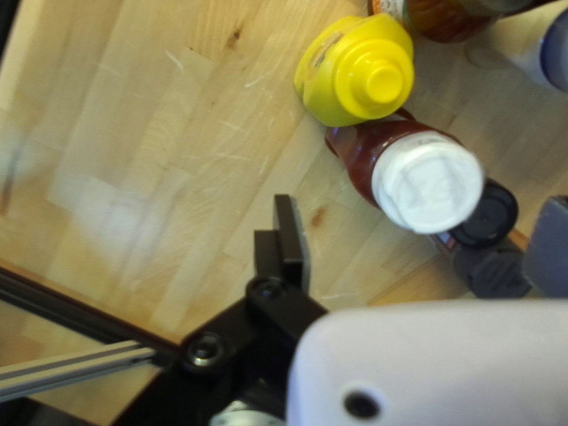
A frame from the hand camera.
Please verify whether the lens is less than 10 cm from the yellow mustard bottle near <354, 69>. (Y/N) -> N
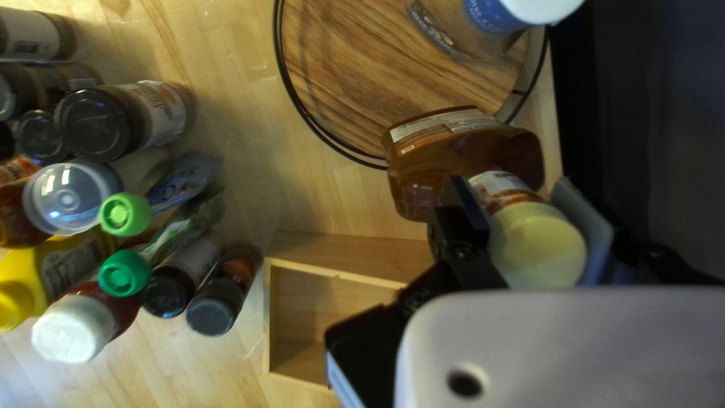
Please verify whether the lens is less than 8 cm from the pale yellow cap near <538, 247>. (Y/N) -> N
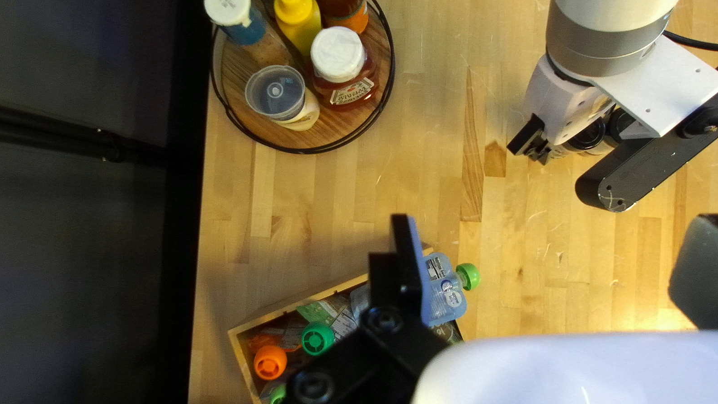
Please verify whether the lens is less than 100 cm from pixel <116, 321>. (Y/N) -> Y
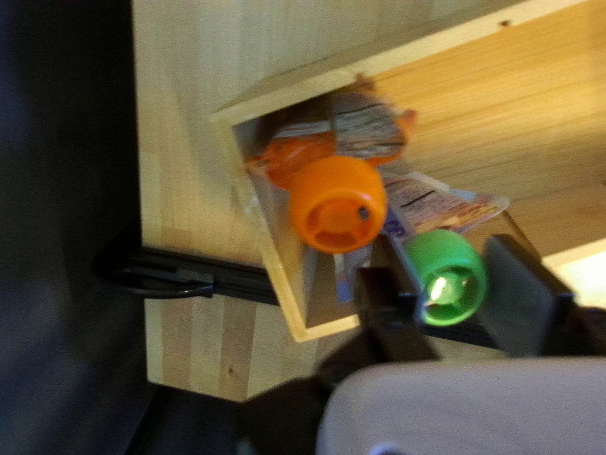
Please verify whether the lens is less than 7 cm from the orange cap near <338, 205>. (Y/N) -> N
